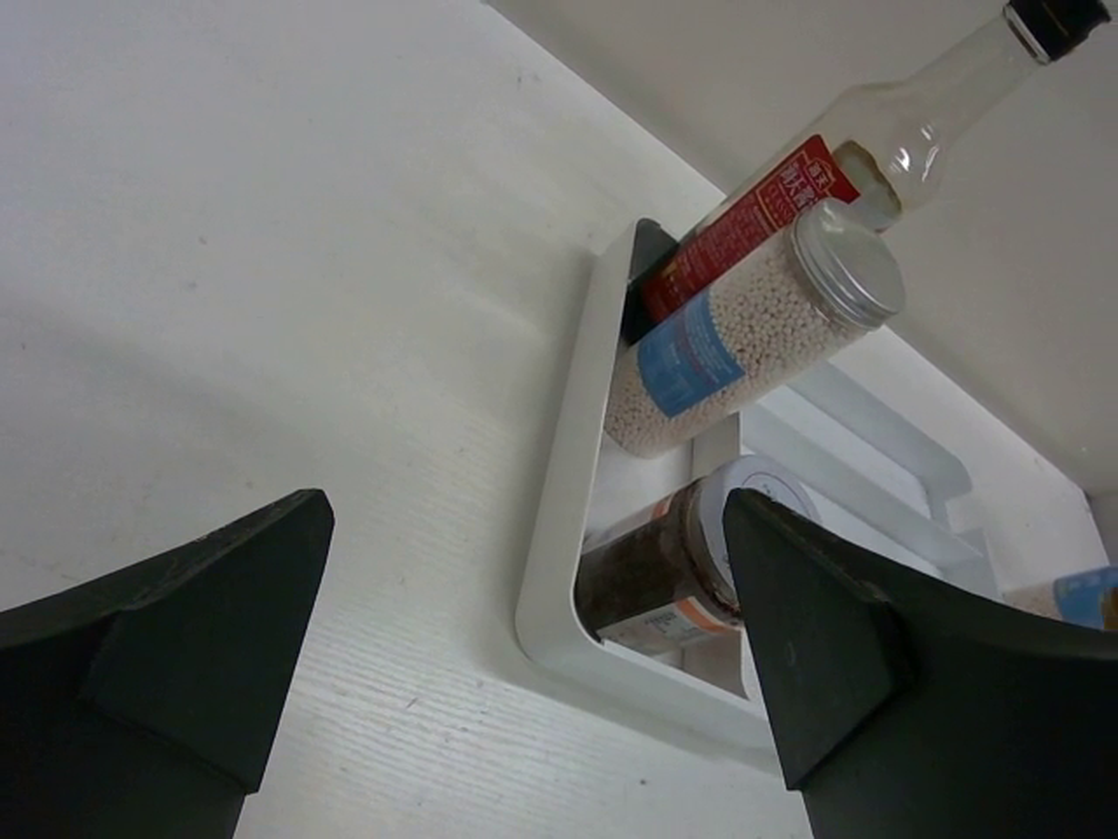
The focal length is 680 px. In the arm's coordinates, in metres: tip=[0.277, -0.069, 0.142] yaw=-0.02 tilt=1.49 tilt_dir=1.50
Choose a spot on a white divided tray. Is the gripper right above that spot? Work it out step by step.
White divided tray: pixel (591, 481)
Going straight down, the gripper lands at: (319, 647)
Error right in the picture: about 0.086 m
Error up in the picture: about 0.073 m
Picture right, in the arm's axes = (cos(yaw), sin(yaw)) = (cos(-0.02), sin(-0.02)) = (1.000, -0.020)
Picture up, in the arm's axes = (-sin(yaw), cos(yaw)) = (0.020, 1.000)
Move = error right * picture right + error up * picture up = 0.086 * (1.000, -0.020) + 0.073 * (0.020, 1.000) = (0.087, 0.071) m
Goal = tip + move = (0.277, -0.069) + (0.087, 0.071) = (0.364, 0.002) m
Length of the move = sqrt(0.087^2 + 0.071^2) = 0.112 m
Lined up (within 0.02 m)? 0.112 >= 0.02, so no
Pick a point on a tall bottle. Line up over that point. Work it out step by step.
Tall bottle: pixel (876, 149)
Going straight down, the gripper lands at: (319, 647)
Error right in the picture: about 0.148 m
Error up in the picture: about 0.198 m
Picture right, in the arm's axes = (cos(yaw), sin(yaw)) = (cos(-0.02), sin(-0.02)) = (1.000, -0.020)
Picture up, in the arm's axes = (-sin(yaw), cos(yaw)) = (0.020, 1.000)
Move = error right * picture right + error up * picture up = 0.148 * (1.000, -0.020) + 0.198 * (0.020, 1.000) = (0.152, 0.195) m
Goal = tip + move = (0.277, -0.069) + (0.152, 0.195) = (0.429, 0.126) m
Length of the move = sqrt(0.152^2 + 0.195^2) = 0.247 m
Lined up before the move (within 0.02 m)? 0.247 >= 0.02, so no
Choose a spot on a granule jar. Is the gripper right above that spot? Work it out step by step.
Granule jar: pixel (821, 284)
Going straight down, the gripper lands at: (319, 647)
Error right in the picture: about 0.126 m
Error up in the picture: about 0.129 m
Picture right, in the arm's axes = (cos(yaw), sin(yaw)) = (cos(-0.02), sin(-0.02)) = (1.000, -0.020)
Picture up, in the arm's axes = (-sin(yaw), cos(yaw)) = (0.020, 1.000)
Move = error right * picture right + error up * picture up = 0.126 * (1.000, -0.020) + 0.129 * (0.020, 1.000) = (0.129, 0.126) m
Goal = tip + move = (0.277, -0.069) + (0.129, 0.126) = (0.406, 0.057) m
Length of the move = sqrt(0.129^2 + 0.126^2) = 0.180 m
Lined up (within 0.02 m)? 0.180 >= 0.02, so no
